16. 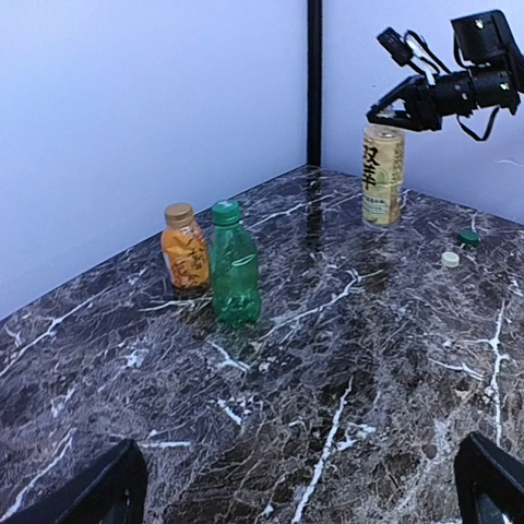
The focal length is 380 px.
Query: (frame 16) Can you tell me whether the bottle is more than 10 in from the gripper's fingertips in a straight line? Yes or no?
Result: yes
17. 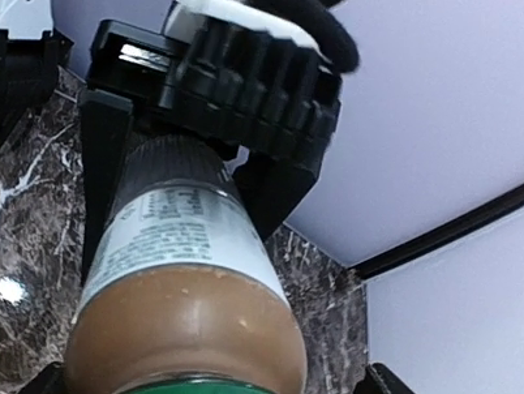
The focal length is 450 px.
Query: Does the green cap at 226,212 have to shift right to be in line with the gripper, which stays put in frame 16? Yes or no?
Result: yes
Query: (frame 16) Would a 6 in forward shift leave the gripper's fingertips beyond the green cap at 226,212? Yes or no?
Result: no
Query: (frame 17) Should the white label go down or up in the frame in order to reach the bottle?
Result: down
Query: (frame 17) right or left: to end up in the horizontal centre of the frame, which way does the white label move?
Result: right
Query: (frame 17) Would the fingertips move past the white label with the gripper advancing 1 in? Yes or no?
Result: yes
